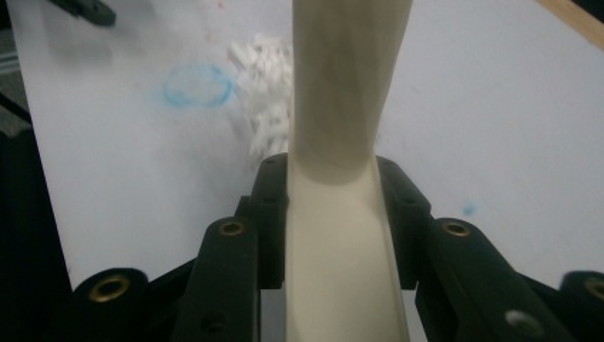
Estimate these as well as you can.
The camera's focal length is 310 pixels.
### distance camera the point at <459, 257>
roughly 6.3 cm

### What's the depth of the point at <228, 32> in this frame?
roughly 26.1 cm

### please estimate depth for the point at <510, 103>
roughly 26.3 cm

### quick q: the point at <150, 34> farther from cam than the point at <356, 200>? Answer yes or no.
yes

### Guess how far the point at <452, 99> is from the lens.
roughly 25.7 cm

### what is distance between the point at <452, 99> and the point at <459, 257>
roughly 22.8 cm

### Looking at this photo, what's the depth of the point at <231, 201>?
roughly 18.8 cm

